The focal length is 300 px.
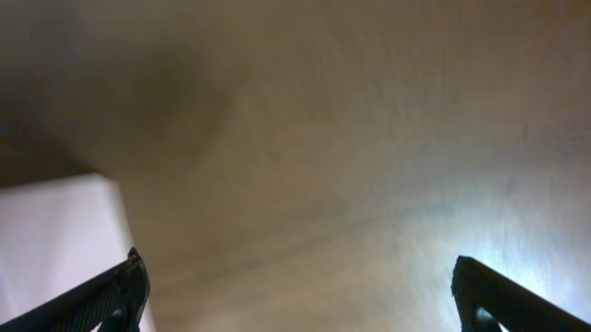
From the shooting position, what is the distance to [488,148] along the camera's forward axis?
0.772 ft

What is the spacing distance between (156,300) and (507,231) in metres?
0.297

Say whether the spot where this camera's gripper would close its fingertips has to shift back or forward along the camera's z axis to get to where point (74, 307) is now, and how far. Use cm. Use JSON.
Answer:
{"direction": "back", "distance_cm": 3.0}

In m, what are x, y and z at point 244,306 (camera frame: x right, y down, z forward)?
(-0.041, 0.120, 0.253)

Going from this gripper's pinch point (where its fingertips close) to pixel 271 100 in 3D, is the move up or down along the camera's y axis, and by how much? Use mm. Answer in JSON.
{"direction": "up", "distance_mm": 87}

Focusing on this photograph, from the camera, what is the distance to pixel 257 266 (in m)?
0.251

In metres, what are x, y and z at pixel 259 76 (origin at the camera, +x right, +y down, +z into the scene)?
(-0.028, -0.073, 0.246)

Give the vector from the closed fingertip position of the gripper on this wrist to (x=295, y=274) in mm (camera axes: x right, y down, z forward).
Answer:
(3, 56, 154)

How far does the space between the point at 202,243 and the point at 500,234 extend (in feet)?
0.798

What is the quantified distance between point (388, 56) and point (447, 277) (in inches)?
7.26

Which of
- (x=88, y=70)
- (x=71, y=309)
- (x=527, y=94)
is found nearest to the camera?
(x=71, y=309)

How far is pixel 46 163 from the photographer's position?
260 mm

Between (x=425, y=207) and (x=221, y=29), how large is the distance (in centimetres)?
22.1

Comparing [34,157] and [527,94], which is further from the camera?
[34,157]

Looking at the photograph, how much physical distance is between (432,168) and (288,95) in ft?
0.425

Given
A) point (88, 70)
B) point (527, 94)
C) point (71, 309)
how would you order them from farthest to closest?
point (88, 70)
point (527, 94)
point (71, 309)

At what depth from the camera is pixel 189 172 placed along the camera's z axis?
0.251 m

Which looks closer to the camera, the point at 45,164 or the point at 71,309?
the point at 71,309

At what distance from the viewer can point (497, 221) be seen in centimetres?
23.7

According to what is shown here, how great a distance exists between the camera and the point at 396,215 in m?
0.242

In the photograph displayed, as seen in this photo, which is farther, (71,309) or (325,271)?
(325,271)

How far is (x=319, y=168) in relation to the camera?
0.802ft

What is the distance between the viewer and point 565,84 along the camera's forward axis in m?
0.230

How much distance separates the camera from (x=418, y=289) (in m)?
0.243

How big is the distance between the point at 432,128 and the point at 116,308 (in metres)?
0.234

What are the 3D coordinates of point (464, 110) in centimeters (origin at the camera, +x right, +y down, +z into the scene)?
(13.6, -4.3, 23.5)

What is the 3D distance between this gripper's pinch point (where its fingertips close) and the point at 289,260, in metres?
0.160
